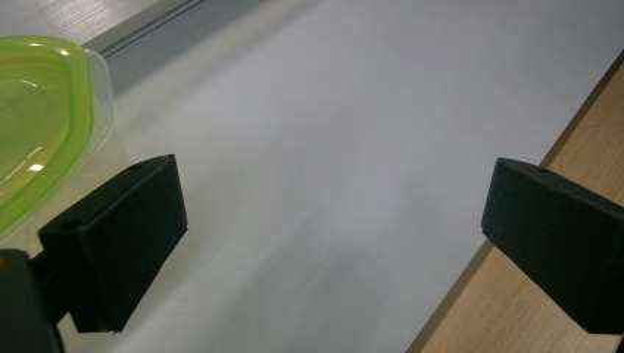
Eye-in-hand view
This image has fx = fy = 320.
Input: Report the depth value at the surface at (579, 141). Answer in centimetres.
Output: 17.3 cm
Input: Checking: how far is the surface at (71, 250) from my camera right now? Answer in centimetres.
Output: 6.0 cm
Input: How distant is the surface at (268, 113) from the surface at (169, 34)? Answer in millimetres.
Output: 110 mm
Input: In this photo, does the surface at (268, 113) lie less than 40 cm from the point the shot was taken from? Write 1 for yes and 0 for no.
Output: 1
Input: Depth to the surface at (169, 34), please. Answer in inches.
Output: 8.9 in
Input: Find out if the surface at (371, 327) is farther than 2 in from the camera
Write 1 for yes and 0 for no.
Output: 1
